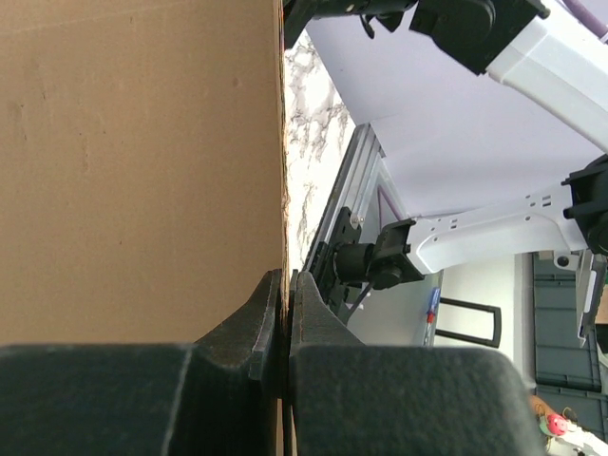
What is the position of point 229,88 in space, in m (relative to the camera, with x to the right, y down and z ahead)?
(-0.033, -0.061, 0.158)

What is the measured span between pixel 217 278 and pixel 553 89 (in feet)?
0.975

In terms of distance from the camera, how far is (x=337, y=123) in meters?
0.661

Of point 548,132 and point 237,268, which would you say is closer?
point 237,268

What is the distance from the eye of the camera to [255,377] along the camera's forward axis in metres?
0.062

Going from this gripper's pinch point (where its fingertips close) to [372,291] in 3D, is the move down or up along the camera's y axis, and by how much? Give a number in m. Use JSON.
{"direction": "down", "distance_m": 0.095}

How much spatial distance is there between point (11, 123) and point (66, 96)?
28 millimetres

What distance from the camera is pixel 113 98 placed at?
164 mm

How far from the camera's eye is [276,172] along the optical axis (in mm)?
154

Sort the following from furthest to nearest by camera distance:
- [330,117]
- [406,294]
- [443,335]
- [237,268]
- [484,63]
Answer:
1. [443,335]
2. [406,294]
3. [330,117]
4. [484,63]
5. [237,268]

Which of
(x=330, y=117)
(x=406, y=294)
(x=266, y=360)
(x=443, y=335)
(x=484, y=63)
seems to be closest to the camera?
(x=266, y=360)

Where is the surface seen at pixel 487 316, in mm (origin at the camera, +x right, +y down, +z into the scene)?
(793, 370, 1625)

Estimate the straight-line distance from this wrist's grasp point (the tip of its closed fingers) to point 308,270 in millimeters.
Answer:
408

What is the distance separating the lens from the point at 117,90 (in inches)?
6.46

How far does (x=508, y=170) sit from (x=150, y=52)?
0.746 meters

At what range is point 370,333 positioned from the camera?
70.3 cm

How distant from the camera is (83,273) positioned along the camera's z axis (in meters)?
0.167

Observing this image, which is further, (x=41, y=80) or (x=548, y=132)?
(x=548, y=132)

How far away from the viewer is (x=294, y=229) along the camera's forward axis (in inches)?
21.00

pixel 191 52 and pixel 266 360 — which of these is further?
pixel 191 52

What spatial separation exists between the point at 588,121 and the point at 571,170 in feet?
1.582

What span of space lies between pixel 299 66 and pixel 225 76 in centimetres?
45.7

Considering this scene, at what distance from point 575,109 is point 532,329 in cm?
225.0

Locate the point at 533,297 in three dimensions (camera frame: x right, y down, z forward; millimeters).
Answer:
(1380, 398, 2250)

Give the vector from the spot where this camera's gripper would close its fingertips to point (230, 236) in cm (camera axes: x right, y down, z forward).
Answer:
(-2.6, -1.7, 0.8)

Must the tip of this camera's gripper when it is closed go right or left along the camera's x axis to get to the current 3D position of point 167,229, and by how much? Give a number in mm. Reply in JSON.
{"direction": "left", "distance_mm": 54}

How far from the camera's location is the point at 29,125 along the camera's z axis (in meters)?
0.167
